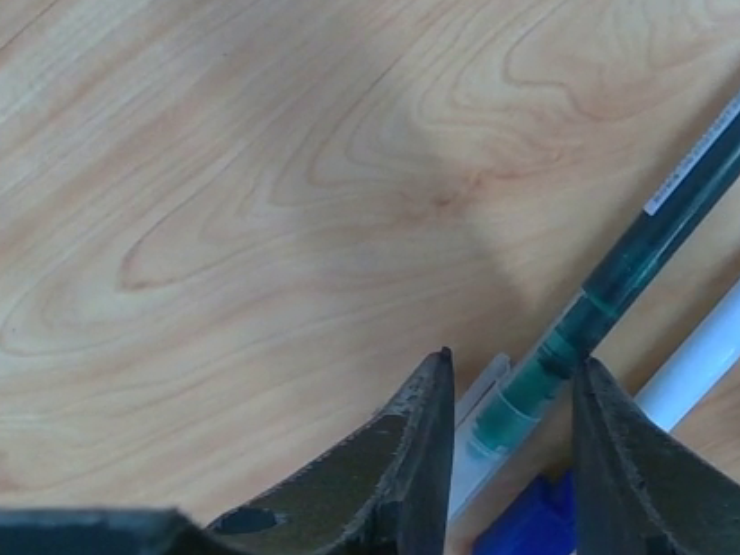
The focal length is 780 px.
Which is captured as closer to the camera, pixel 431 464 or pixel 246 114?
pixel 431 464

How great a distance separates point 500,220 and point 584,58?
0.03 meters

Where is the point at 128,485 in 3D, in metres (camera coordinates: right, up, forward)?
(-0.051, -0.045, 0.180)

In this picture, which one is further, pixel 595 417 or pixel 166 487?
pixel 166 487

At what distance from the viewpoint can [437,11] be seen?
0.14m

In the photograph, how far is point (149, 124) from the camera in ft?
0.51

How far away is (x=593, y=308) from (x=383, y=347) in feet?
0.14

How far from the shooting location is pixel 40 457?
183 millimetres

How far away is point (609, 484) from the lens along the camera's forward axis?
8.3cm

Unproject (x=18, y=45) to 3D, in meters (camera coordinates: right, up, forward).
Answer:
(-0.063, 0.043, 0.158)

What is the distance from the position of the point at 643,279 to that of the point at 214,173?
3.29 inches

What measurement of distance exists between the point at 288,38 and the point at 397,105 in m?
0.02

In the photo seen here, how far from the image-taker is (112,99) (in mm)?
157

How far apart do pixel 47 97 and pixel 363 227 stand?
2.52 inches

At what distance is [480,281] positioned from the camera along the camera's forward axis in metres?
0.15

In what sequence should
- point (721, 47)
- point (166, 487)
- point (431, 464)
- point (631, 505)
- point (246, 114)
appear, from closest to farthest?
point (631, 505), point (431, 464), point (721, 47), point (246, 114), point (166, 487)

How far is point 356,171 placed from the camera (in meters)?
0.15

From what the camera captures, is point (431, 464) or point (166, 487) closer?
point (431, 464)

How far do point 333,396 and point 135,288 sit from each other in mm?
45

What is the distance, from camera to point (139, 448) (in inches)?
6.94

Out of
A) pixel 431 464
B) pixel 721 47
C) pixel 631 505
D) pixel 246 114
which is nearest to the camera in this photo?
pixel 631 505

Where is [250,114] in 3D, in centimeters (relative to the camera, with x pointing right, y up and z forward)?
(-2.1, 3.0, 15.1)

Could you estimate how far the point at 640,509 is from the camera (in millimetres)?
74
